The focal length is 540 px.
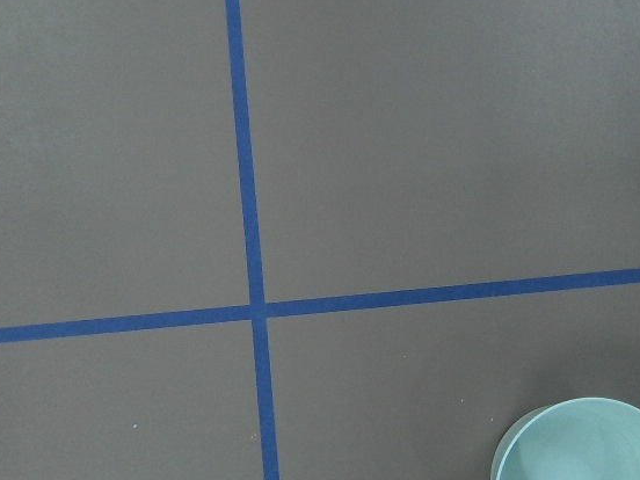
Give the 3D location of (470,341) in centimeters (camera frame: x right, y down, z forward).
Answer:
(10.1, 6.8, 35.8)

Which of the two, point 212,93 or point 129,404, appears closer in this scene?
point 129,404

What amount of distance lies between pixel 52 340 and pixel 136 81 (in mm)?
186

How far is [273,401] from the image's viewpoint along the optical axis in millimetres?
354

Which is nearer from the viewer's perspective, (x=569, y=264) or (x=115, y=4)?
(x=569, y=264)

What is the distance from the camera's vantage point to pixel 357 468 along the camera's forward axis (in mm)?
348

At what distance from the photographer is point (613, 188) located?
1.217 ft

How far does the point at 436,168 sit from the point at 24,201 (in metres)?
0.283

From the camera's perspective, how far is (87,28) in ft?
1.276

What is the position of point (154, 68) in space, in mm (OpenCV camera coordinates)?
(-116, -120, 385)

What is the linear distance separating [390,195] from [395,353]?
108 mm

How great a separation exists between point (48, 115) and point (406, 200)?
0.256 metres

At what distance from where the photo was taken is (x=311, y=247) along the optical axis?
36.7 cm

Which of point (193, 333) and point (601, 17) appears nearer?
point (193, 333)

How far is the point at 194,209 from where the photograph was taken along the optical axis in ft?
1.219

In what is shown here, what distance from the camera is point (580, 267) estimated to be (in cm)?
36.4

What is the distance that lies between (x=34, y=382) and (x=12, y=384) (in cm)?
1.4

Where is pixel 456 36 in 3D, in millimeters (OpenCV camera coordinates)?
(98, -146, 386)

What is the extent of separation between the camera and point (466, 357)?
0.357 metres

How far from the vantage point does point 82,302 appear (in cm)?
36.4

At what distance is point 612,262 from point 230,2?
12.79 inches
